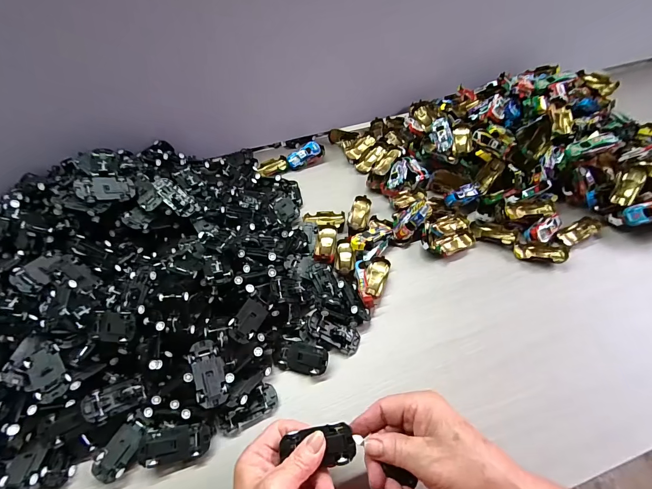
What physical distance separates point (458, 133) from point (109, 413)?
59.4 centimetres

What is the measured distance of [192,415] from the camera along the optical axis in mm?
337

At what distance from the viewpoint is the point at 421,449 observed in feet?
0.832

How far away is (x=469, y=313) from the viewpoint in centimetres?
42.5

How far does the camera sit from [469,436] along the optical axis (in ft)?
0.816

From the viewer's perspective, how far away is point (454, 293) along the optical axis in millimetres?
442

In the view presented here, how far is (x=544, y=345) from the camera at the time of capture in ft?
1.320

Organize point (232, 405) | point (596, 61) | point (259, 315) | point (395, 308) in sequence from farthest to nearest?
point (596, 61), point (395, 308), point (259, 315), point (232, 405)

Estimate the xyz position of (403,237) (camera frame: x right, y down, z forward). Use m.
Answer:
(0.110, -0.010, 0.480)

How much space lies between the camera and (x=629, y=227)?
475mm

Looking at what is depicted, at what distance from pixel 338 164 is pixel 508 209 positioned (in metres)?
0.281

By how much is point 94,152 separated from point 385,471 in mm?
503

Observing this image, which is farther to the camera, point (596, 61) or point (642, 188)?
point (596, 61)

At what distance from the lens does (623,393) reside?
0.362 metres

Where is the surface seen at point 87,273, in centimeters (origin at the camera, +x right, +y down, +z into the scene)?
(-29.3, 3.6, 41.0)

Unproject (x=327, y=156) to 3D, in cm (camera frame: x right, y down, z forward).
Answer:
(0.3, -16.0, 61.3)

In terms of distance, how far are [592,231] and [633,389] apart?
21.3 centimetres

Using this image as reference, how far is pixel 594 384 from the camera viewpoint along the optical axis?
14.68 inches

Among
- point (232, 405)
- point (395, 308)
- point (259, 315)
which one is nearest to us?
point (232, 405)

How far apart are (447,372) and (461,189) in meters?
0.265

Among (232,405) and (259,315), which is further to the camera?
(259,315)

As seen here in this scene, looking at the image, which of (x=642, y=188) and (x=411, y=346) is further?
(x=642, y=188)

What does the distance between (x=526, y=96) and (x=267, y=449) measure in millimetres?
575
